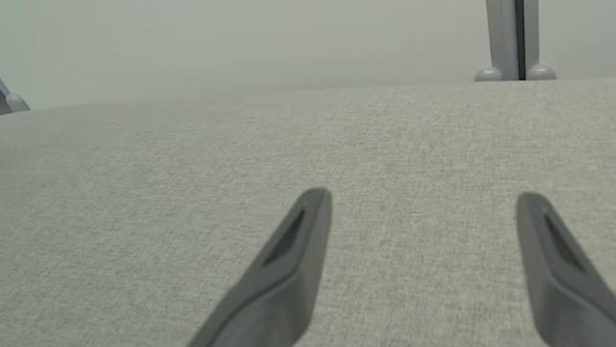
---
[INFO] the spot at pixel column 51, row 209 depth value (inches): 13.4
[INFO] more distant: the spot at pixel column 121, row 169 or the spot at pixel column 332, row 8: spot at pixel column 332, row 8
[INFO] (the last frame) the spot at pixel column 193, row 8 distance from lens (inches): 30.6
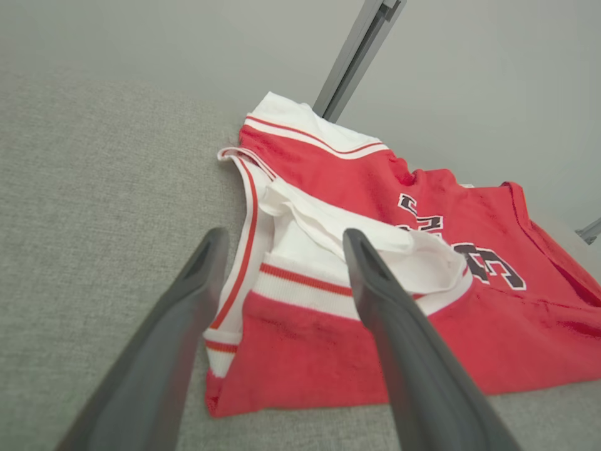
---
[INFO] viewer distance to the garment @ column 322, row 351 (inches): 5.6
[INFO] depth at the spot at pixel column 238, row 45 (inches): 20.7
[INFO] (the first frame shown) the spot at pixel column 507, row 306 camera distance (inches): 6.4
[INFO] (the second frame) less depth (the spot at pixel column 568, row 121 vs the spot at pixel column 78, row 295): spot at pixel column 78, row 295
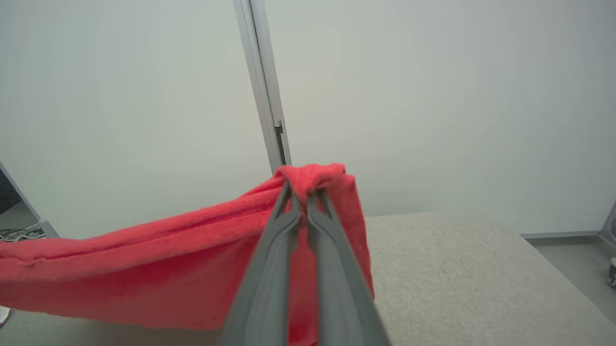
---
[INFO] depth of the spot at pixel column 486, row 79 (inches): 21.6
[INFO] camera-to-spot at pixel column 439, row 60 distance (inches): 21.3
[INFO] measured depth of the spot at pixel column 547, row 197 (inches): 26.1
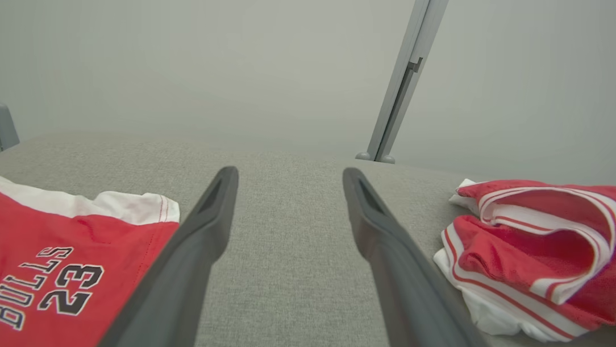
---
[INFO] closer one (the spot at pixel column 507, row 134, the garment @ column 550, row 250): garment @ column 550, row 250
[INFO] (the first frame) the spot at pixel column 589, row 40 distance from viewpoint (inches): 20.6
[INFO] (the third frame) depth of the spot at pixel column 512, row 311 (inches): 10.3
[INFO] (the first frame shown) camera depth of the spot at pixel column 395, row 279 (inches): 7.6
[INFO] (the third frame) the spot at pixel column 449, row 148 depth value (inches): 24.8
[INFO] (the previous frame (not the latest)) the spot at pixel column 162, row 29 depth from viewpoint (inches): 22.3
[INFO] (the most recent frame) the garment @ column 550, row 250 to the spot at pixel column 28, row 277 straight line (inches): 15.4
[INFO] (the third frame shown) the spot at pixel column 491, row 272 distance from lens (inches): 12.3
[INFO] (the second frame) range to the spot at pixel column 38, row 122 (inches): 7.4
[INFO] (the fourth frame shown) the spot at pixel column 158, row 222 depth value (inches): 9.6
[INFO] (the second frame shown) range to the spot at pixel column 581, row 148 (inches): 30.6
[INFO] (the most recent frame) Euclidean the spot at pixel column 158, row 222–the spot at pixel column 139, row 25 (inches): 22.0
